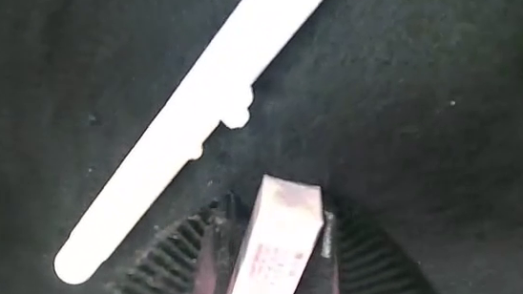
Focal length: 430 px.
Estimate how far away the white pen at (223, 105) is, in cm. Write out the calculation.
Real size ≈ 1.8 cm
Endpoints: (184, 76), (246, 122)
Size in pixels = √((246 - 184)² + (122 - 76)²) = 77 px
Depth = focal length × real size / size in pixels = 430 × 1.8 / 77 = 10.1 cm
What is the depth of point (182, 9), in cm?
9.7
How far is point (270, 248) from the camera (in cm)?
11.2
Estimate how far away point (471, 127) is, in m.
0.10
